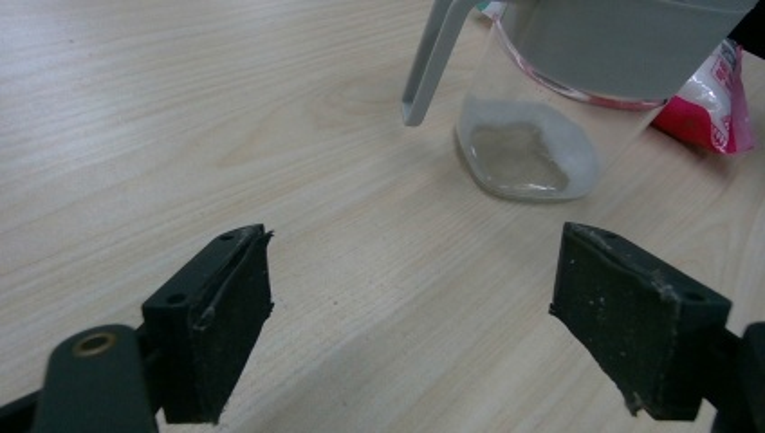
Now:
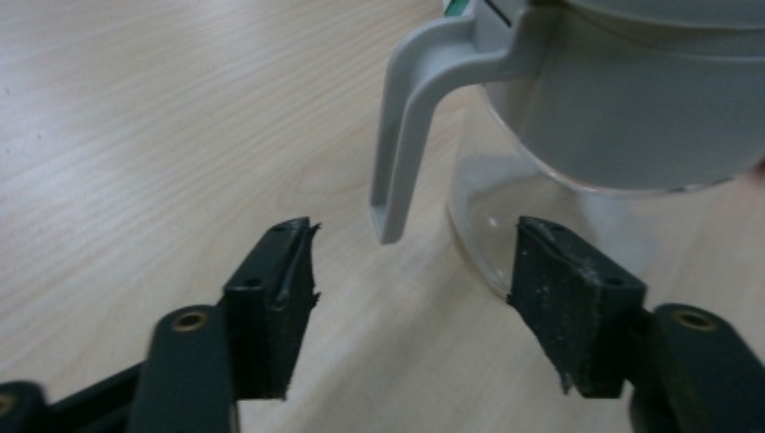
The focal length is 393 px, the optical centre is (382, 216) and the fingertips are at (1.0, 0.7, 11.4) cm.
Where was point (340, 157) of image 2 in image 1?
[376, 81]
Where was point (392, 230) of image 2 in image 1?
[415, 117]
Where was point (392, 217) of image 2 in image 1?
[416, 110]
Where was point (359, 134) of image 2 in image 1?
[393, 69]
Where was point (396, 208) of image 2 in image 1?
[420, 104]
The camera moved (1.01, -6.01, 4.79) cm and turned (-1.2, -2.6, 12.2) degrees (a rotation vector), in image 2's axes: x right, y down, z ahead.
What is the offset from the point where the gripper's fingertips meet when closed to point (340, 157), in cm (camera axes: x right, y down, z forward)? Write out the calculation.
Match in image 1: (376, 81)
Lens distortion: small
With the camera's turn undone = (376, 81) rotated by (1.2, 2.6, -12.2) degrees = (364, 74)
Shift in y = 74 - 157 = -83 px
Pixels from centre = 74 - 216 = -142 px
Depth = (focal length * move down - pixels from centre * move ahead) / shift = (393 * (-6.01) - (-142) * 4.79) / (-83) = (-2361.93 - (-680.18)) / (-83) = -1681.75 / (-83) = 20.3 cm
Right of the camera = (x - centre x) * depth / focal length = (340 - 382) * 20.3 / 393 = -2.2 cm
Down from the camera = (y - centre y) * depth / focal length = (157 - 216) * 20.3 / 393 = -3.0 cm
From the fingertips = (right, down, depth) - fingertips = (-2.2, -3.0, 20.3) - (1.0, 0.7, 11.4) = (-3.2, -3.7, 8.9) cm
Would the fingertips close on that exact spot? no
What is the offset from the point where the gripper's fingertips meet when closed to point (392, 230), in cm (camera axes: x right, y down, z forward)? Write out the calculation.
Match in image 1: (415, 117)
Lens distortion: small
With the camera's turn undone = (415, 117) rotated by (1.2, 2.6, -12.2) degrees = (410, 101)
Shift in y = 101 - 230 = -129 px
Pixels from centre = 101 - 216 = -115 px
Depth = (focal length * move down - pixels from centre * move ahead) / shift = (393 * (-6.01) - (-115) * 4.79) / (-129) = (-2361.93 - (-550.85)) / (-129) = -1811.08 / (-129) = 14.0 cm
Right of the camera = (x - centre x) * depth / focal length = (392 - 382) * 14.0 / 393 = 0.4 cm
Down from the camera = (y - centre y) * depth / focal length = (230 - 216) * 14.0 / 393 = 0.5 cm
From the fingertips = (right, down, depth) - fingertips = (0.4, 0.5, 14.0) - (1.0, 0.7, 11.4) = (-0.6, -0.2, 2.6) cm
Would the fingertips close on that exact spot? no
